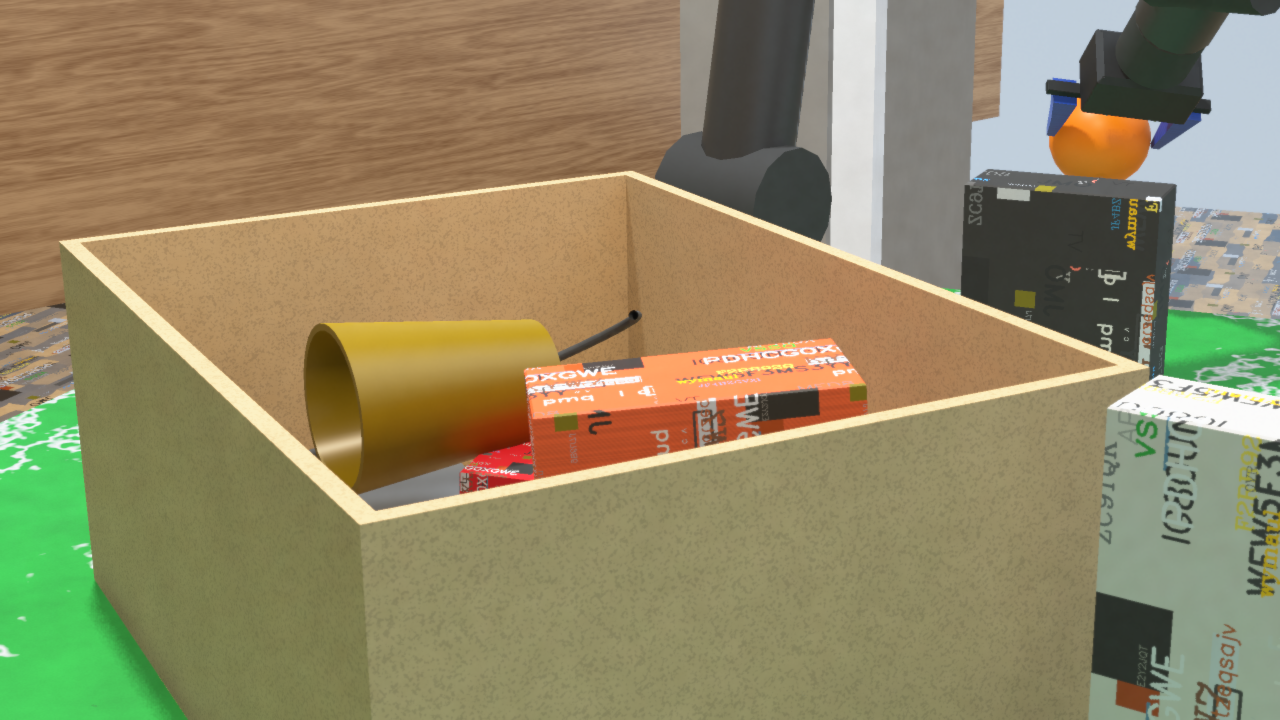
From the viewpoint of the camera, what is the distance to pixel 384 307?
0.990 meters

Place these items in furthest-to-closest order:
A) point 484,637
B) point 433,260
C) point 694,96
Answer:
1. point 694,96
2. point 433,260
3. point 484,637

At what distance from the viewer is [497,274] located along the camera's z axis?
1.016 m

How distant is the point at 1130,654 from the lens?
64.4 centimetres

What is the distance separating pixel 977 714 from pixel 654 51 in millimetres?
4680

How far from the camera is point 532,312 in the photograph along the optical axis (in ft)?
3.382

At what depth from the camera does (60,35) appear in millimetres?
4187

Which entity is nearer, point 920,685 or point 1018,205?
point 920,685

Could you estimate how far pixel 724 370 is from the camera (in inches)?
29.44

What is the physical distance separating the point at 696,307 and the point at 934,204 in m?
1.761

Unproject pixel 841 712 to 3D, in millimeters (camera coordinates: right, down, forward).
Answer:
(70, 122, 681)

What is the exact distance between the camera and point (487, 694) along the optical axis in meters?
0.611

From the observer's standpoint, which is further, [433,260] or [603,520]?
[433,260]

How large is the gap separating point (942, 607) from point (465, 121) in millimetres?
4331

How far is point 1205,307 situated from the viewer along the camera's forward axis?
417.1 centimetres

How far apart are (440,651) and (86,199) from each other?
3.908 meters

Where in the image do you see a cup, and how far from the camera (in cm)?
(418, 394), 80.0 cm

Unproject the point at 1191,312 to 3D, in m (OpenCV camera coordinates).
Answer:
(0.387, -0.033, 1.383)
